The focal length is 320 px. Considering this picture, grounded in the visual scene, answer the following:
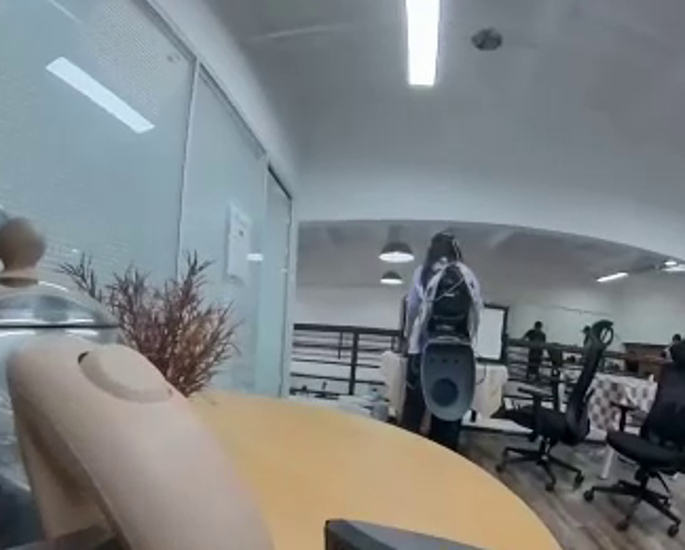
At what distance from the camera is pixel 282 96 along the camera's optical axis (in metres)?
3.14

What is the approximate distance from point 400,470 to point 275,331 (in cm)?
281.3

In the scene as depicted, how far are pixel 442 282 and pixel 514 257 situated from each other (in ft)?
12.05

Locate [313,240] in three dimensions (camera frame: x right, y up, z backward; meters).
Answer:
(-0.456, 0.583, -5.450)

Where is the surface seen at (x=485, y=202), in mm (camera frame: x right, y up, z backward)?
(1543, 815, -3616)

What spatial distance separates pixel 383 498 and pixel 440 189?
3705 mm

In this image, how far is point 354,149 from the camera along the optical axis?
12.572 ft

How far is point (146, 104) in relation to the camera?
1193 millimetres

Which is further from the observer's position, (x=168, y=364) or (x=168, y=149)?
(x=168, y=149)

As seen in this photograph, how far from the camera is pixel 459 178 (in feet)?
12.09

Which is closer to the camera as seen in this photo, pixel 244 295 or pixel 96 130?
pixel 96 130

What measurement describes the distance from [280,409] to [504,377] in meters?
2.28

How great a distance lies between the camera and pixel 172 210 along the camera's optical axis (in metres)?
1.38

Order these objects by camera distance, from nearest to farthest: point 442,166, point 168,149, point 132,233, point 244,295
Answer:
point 132,233 < point 168,149 < point 244,295 < point 442,166

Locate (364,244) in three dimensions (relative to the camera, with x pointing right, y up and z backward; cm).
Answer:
(36.6, 50.3, -550.3)

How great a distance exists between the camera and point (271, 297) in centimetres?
292.3

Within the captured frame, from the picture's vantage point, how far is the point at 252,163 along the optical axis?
2460 millimetres

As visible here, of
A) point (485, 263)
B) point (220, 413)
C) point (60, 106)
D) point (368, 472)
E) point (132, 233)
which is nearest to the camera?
point (368, 472)

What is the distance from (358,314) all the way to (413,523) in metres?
5.22

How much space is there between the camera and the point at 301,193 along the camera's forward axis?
12.435 feet

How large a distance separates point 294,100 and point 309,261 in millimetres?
2606

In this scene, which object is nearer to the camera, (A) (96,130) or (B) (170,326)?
(B) (170,326)

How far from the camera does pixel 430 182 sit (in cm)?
369.8
